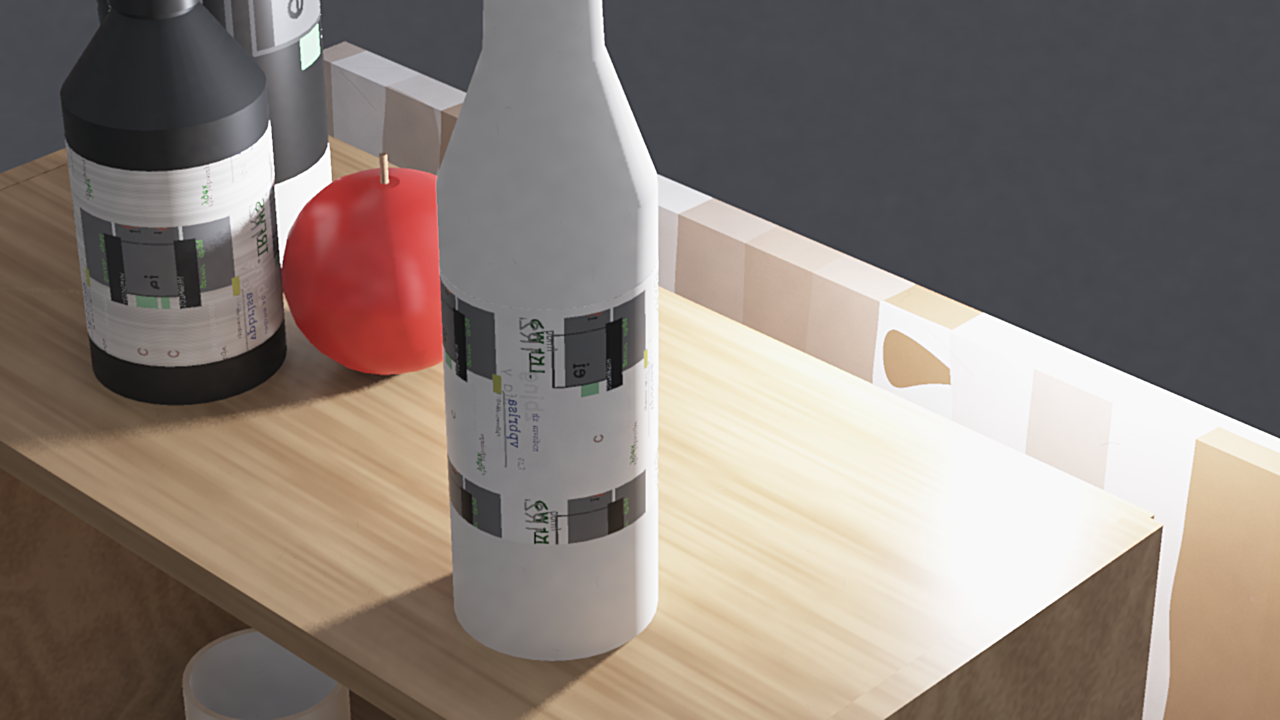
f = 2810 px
Estimate how far from the lens the surface at (791,439) is.
(1) 0.90m
(2) 0.43m

(1)

For this image, determine the depth of the surface at (803,98).
(1) 7.25m
(2) 3.88m

(2)

Please determine how far apart the surface at (169,705) and the surface at (77,608) are.
(1) 0.04m
(2) 0.16m
(3) 0.08m

(3)

How long would a straight line from the surface at (1265,361) to the surface at (791,439) be?
(1) 3.68m
(2) 2.45m
(3) 5.54m

(2)

the camera and the surface at (77,608) more than 0.48m apart?
(1) Yes
(2) No

(1)

The surface at (169,705) further away than the surface at (1265,361)?
(1) Yes
(2) No

(2)

